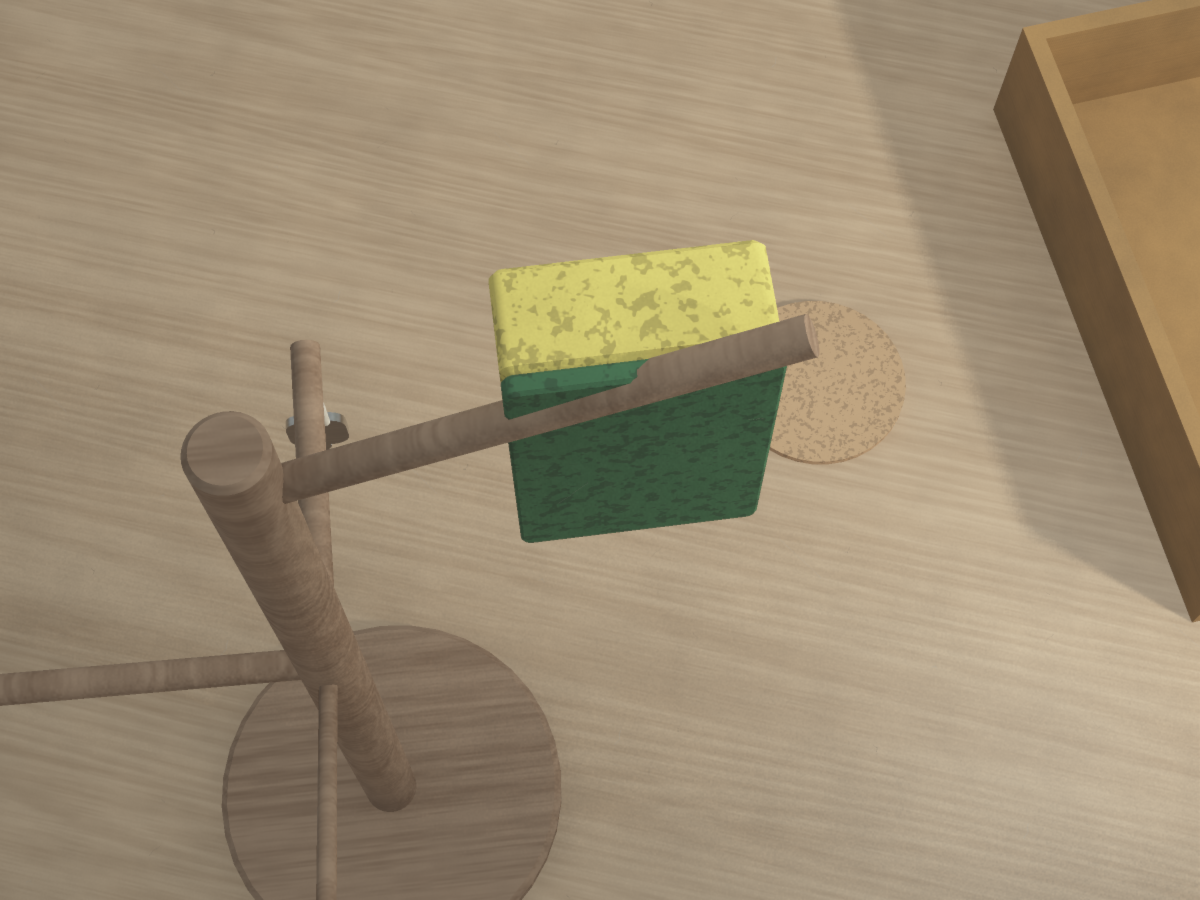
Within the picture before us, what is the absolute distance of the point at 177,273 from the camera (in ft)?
3.14

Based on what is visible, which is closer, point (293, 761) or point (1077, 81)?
point (293, 761)

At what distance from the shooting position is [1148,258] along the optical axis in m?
0.96

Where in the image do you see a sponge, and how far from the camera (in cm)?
(603, 349), 45.1 cm

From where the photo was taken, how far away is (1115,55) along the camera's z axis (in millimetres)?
956

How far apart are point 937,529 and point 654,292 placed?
478 millimetres

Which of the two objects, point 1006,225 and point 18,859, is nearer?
point 18,859

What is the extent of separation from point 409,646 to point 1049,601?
310 mm

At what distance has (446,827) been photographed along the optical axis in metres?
0.83

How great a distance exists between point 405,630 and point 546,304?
0.44 metres

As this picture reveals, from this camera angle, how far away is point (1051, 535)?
902 millimetres

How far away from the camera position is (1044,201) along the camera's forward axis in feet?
3.12

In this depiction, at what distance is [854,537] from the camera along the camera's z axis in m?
0.90

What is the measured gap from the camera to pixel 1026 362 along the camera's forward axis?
0.94 metres

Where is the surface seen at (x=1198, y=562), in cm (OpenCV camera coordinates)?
(28.2, 5.3, 86.1)

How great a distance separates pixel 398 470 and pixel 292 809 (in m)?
0.40

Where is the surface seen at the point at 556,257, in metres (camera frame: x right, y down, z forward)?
(-0.023, -0.101, 0.960)

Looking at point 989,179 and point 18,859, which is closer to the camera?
point 18,859
